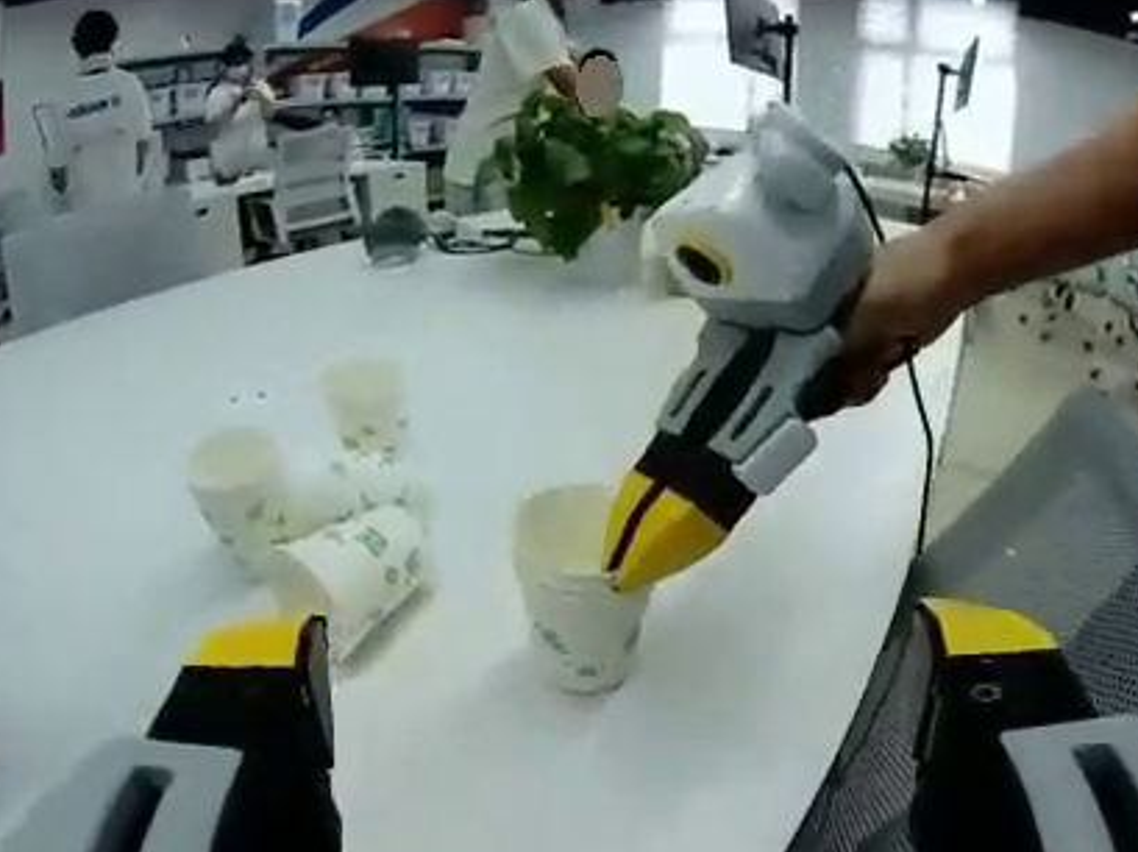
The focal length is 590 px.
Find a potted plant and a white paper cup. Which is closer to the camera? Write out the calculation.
Potted plant: pixel (585, 176), depth ≈ 82.0 cm
White paper cup: pixel (363, 391), depth ≈ 41.5 cm
Comparison: 41.5 < 82.0
Closer to the camera: white paper cup
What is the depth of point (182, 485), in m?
0.40
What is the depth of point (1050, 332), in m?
3.31
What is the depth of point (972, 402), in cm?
240.1
